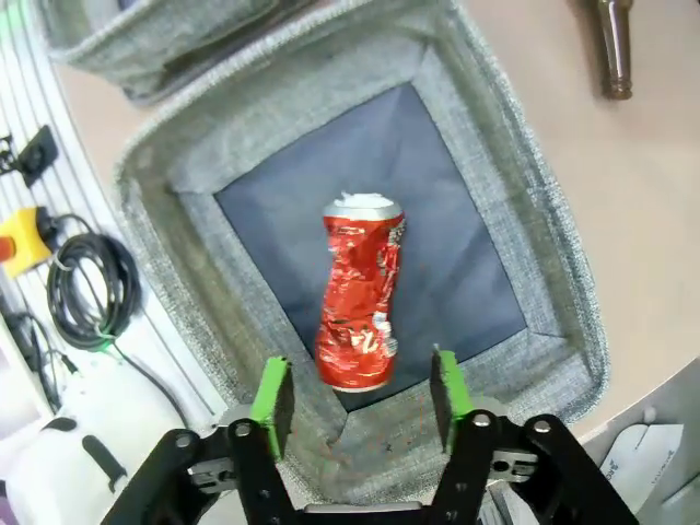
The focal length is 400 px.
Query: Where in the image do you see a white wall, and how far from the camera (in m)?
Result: not in view
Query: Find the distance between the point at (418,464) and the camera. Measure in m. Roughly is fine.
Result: about 0.25 m
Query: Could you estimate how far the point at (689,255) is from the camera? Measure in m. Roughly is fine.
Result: about 0.27 m
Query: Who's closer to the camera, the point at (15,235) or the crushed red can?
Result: the crushed red can
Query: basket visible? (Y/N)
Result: Y
